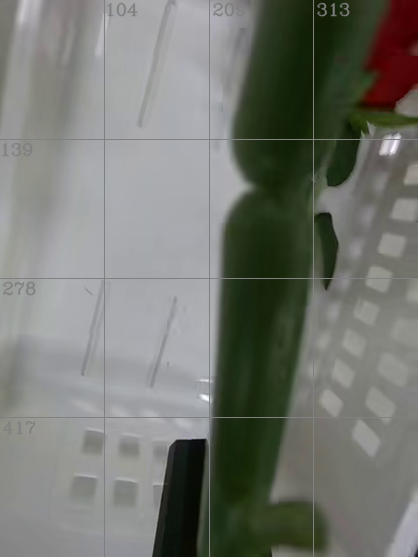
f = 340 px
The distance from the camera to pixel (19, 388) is 24 centimetres.
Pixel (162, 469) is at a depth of 24 centimetres.
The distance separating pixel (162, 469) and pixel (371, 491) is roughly 13 centimetres.
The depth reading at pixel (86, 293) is 23 centimetres.
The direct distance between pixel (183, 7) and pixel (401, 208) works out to 19 centimetres.
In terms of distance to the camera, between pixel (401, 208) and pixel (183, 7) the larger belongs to pixel (401, 208).
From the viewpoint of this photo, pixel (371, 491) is 21 centimetres away.
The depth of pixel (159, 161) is 22 centimetres.
